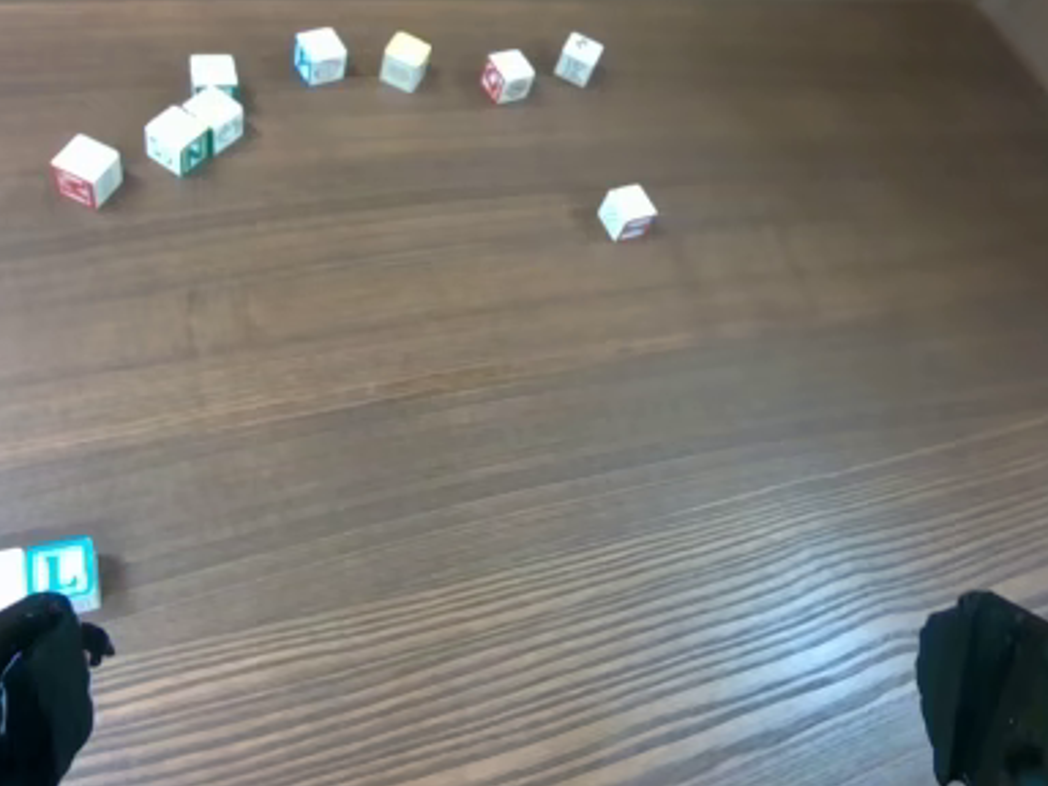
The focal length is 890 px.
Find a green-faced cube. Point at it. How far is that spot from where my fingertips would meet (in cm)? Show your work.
Where the fingertips would meet: at (511, 638), depth: about 9.5 cm
Green-faced cube: at (61, 563), depth: about 44.1 cm
Ahead = object depth - fingertip depth = 44.1 - 9.5 = 34.6 cm
Right of the fingertips: about -22.9 cm
Down from the fingertips: about 8.6 cm
Straight-line distance = sqrt(ahead^2 + right^2 + down^2) = sqrt(34.6^2 + (-22.9)^2 + 8.6^2) = 42.4 cm
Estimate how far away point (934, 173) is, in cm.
85.2
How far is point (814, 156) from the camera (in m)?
0.815
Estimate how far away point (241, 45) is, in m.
0.694
